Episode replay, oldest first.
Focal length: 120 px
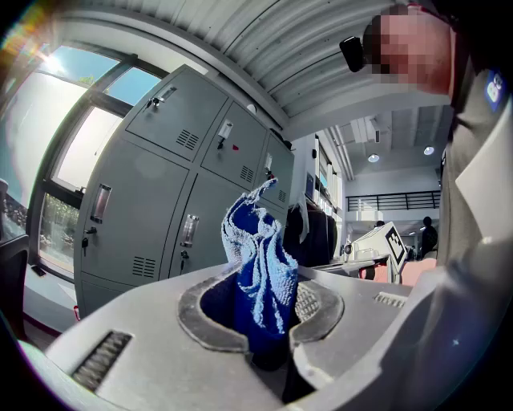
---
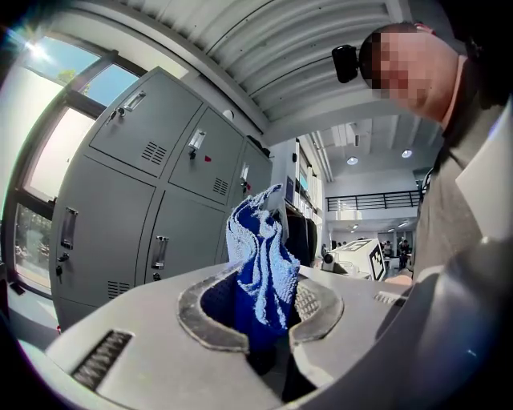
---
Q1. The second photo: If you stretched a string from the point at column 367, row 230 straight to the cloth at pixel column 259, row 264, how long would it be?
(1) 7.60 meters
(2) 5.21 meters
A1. 1

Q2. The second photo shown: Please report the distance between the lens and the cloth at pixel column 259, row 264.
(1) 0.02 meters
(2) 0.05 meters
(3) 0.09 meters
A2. 3

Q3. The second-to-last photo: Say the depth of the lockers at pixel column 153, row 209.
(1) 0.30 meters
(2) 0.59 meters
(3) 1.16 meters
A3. 1

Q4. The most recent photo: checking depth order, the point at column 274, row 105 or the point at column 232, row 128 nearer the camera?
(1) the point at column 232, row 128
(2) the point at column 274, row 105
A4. 1

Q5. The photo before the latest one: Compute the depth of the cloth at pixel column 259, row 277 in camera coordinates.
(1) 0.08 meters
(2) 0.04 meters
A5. 1

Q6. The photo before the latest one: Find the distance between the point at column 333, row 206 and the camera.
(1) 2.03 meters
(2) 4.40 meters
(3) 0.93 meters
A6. 2

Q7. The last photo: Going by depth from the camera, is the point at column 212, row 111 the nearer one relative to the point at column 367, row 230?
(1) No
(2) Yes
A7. 2

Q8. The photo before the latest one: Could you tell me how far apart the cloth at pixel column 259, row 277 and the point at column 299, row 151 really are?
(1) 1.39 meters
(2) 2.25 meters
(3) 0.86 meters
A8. 2

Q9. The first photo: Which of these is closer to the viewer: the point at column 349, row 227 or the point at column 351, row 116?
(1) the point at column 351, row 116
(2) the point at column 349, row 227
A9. 1

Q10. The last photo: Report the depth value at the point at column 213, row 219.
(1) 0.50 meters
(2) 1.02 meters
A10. 1

